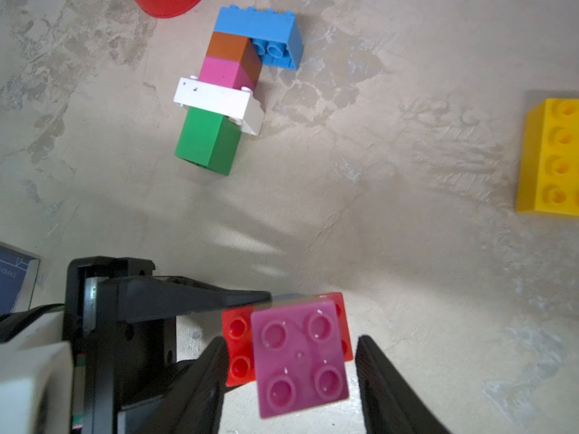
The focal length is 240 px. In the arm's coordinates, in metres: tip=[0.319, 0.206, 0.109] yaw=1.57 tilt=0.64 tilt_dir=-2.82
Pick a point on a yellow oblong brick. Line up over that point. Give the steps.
Yellow oblong brick: at (565, 158)
Spot straight below the gripper: (293, 354)
Offset right in the image ≈ 0.147 m
Offset up in the image ≈ 0.088 m
Image right, in the arm's axes = (cos(yaw), sin(yaw)) = (cos(1.57), sin(1.57)) = (0.001, 1.000)
Image up, in the arm's axes = (-sin(yaw), cos(yaw)) = (-1.000, 0.001)
Move = offset right × image right + offset up × image up = 0.147 × (0.001, 1.000) + 0.088 × (-1.000, 0.001) = (-0.088, 0.147) m
Goal = tip + move = (0.319, 0.206) + (-0.088, 0.147) = (0.231, 0.353) m
Distance to move = √((-0.088)² + 0.147²) = 0.171 m
Lined up before moving (within 0.02 m)? 0.171 ≥ 0.02, so no
